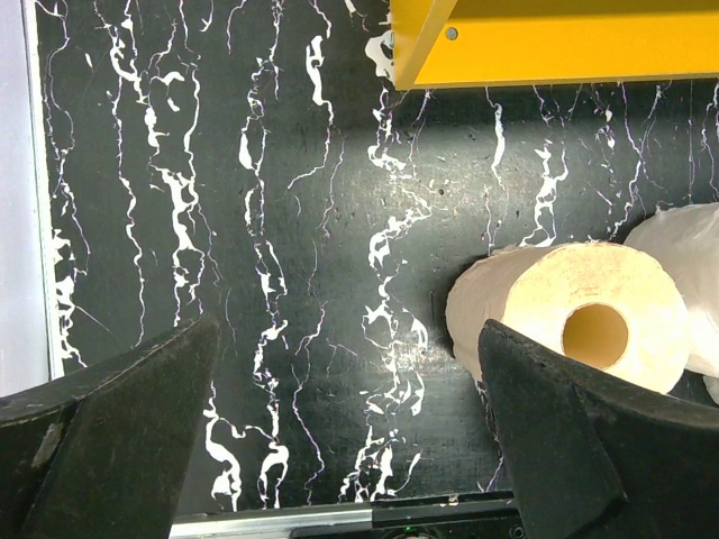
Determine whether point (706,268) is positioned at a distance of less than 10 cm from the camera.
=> no
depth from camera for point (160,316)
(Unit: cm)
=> 33.7 cm
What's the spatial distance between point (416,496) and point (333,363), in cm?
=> 13.1 cm
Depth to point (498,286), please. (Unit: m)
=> 0.263 m
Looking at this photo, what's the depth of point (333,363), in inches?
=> 13.7 in
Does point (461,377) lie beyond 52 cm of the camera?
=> no
